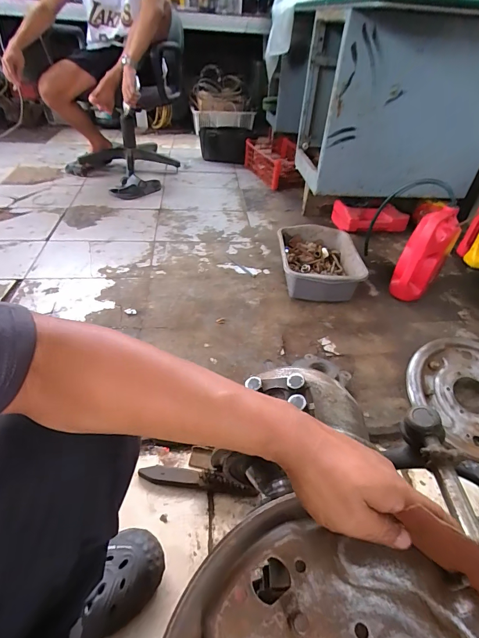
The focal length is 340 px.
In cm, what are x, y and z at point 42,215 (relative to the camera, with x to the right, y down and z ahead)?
(-75.0, -39.6, 130.6)

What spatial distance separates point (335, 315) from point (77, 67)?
1.248 m

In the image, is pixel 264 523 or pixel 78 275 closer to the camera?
pixel 264 523

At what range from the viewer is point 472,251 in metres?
1.172

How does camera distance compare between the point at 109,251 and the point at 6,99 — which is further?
the point at 6,99

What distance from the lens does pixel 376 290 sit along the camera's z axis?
45.34 inches

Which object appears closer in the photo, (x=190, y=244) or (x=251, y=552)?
(x=251, y=552)

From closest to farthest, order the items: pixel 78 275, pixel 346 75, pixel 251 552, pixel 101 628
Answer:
pixel 251 552 < pixel 101 628 < pixel 346 75 < pixel 78 275

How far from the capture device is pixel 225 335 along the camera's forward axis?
0.960 meters

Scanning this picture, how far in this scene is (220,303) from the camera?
107.0 centimetres

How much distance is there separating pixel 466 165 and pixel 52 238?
1445 millimetres

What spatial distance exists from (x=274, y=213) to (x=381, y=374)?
0.900 metres

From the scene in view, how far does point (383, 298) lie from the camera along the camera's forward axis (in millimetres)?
1128

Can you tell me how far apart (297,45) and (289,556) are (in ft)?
5.194

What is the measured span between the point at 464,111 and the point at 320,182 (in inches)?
17.86

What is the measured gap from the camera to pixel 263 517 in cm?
30.3

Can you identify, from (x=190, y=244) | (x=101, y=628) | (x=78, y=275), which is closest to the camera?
(x=101, y=628)

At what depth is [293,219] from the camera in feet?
4.870

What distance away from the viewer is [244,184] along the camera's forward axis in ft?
5.599

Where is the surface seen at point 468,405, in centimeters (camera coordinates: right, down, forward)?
(54.1, 20.4, 80.8)

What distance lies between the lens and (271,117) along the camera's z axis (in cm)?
176.2

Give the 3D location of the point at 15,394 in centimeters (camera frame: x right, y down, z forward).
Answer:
(-16.0, 5.4, 24.5)

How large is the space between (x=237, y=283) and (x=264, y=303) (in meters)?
0.127
